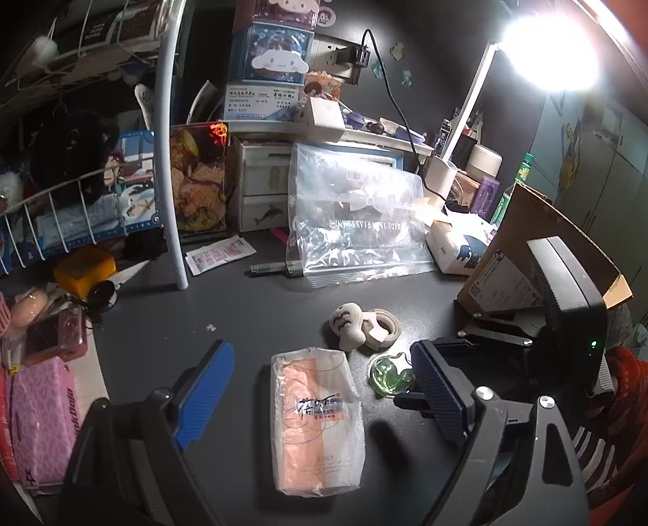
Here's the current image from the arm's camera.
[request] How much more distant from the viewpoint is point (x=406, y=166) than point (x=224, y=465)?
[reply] From the camera, point (x=406, y=166) is more distant than point (x=224, y=465) by 25.4 cm.
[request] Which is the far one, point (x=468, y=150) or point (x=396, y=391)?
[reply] Of point (x=468, y=150) and point (x=396, y=391), the one with the larger depth is point (x=468, y=150).
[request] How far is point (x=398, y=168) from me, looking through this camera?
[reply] The estimated depth of point (x=398, y=168) from the camera is 37.3 cm.
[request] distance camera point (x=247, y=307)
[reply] The range from the camera to point (x=247, y=307) is 24.1 cm.
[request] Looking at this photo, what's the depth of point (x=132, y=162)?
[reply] The range from the camera to point (x=132, y=162) is 17.4 cm.
